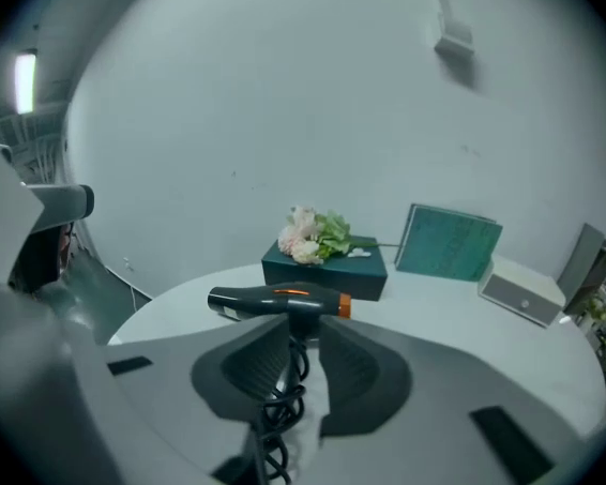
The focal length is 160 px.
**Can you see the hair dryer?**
Yes.

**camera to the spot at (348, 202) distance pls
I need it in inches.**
14.5 in.

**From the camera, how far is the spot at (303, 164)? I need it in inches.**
13.8 in.

